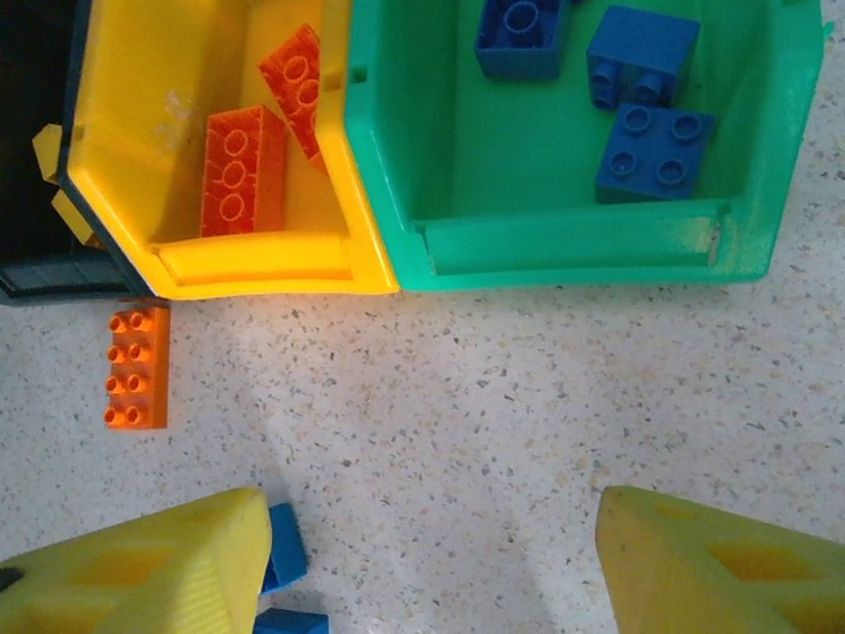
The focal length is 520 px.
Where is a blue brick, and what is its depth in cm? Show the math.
Position in the image: (655, 151)
Edges: (606, 150), (700, 165)
Apparent size = sqrt((700 - 606)^2 + (165 - 150)^2) = 95 px
Real size: about 3.1 cm
Depth = focal length * real size / apparent size = 520 * 3.1 / 95 = 17.0 cm
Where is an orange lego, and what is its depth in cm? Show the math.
Position in the image: (244, 139)
Edges: (205, 170), (283, 172)
Apparent size = sqrt((283 - 205)^2 + (172 - 170)^2) = 78 px
Real size: about 3.7 cm
Depth = focal length * real size / apparent size = 520 * 3.7 / 78 = 24.7 cm
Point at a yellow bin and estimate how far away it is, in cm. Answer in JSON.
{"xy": [165, 62], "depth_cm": 22.9}
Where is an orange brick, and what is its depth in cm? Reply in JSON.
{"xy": [292, 66], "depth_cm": 23.9}
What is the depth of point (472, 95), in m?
0.224
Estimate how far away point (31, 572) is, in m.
0.062
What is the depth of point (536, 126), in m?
0.212
